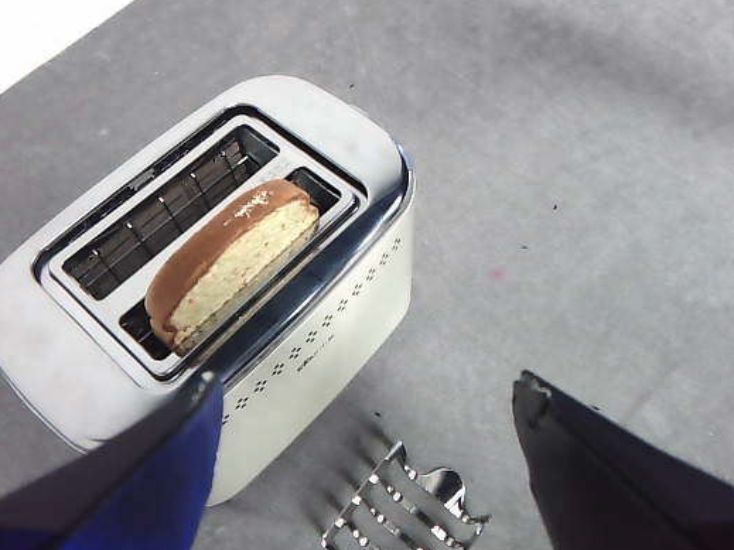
Depth to the rack seen at 405,526, please.
Answer: About 461mm
Which one is closer up, the surface at 529,23 or the surface at 553,478?
Answer: The surface at 553,478
Where along the depth axis is the surface at 729,167, counting from the camera?
Answer: About 597mm
Estimate how far from the lens the surface at 85,448 is.
Answer: About 323mm
From this vantage point, how far off is the surface at 671,4?
Answer: About 705mm
Give me the depth of the surface at 594,299.
Answer: About 540mm
Say the depth of the surface at 58,95.
Answer: About 672mm
Please give distance of the rack seen at 405,526 from the surface at 594,299.
Answer: About 242mm
